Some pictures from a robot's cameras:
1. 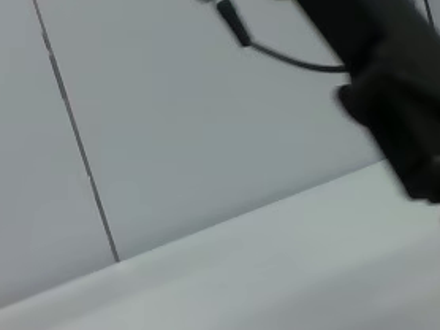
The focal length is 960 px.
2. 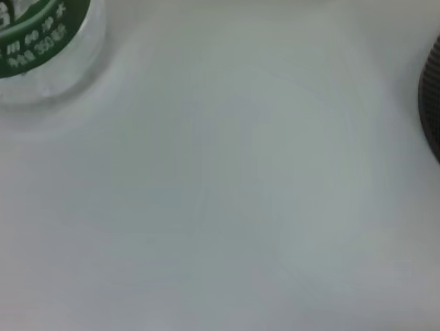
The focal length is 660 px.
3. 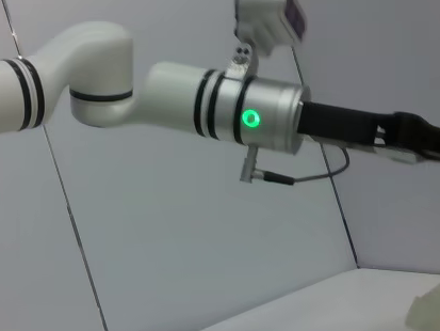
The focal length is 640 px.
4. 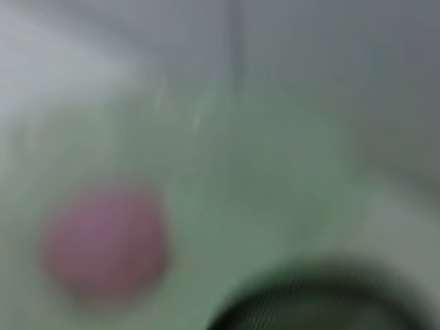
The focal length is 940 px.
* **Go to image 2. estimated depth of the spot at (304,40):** 229 millimetres.
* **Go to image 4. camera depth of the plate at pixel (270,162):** 519 millimetres.
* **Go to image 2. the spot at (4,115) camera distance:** 231 millimetres.
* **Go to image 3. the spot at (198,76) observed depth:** 550 millimetres.
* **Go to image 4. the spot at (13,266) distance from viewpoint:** 479 millimetres.
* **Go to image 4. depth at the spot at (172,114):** 542 millimetres.
